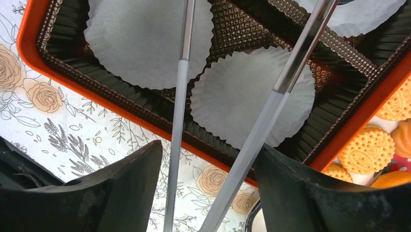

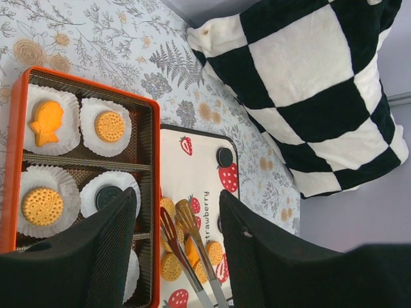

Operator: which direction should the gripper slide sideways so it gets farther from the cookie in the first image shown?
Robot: Left
